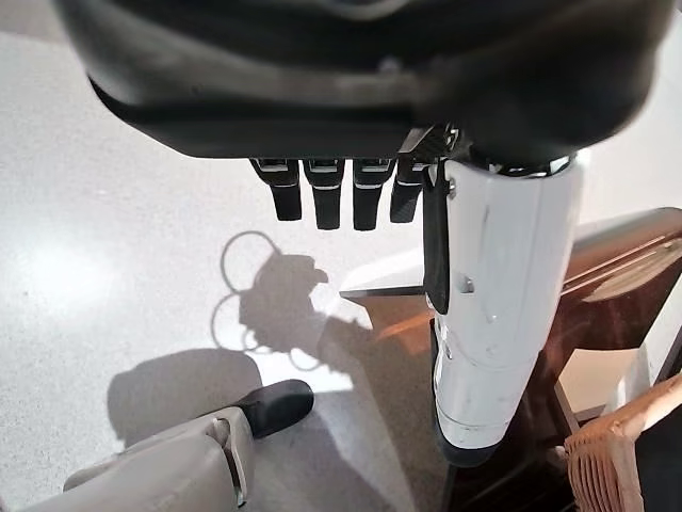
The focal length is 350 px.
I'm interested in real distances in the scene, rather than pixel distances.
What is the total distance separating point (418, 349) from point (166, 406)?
0.401 m

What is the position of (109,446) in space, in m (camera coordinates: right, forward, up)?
(-0.332, 0.477, -0.269)

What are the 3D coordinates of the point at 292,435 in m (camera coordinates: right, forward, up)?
(-0.087, 0.527, -0.280)

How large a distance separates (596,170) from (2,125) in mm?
1184

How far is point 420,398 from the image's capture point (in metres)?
0.581

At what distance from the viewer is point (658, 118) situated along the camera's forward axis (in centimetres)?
93.4

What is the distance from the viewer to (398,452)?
552 millimetres

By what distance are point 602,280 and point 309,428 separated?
44.1 cm

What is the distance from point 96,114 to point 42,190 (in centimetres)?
15.8

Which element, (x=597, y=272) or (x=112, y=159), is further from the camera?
(x=112, y=159)

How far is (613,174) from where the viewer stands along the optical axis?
83.0 cm

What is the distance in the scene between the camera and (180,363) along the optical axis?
0.520 metres

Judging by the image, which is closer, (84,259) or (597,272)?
(597,272)

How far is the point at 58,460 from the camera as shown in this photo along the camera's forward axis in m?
0.463

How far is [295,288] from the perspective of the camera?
588mm

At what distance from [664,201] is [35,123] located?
134.7cm

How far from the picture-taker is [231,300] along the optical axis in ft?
1.841

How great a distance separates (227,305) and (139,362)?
0.472 feet

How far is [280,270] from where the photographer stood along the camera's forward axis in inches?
23.29

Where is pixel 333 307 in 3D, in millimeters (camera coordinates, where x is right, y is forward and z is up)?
(-29, 593, -97)

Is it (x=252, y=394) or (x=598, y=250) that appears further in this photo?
(x=252, y=394)
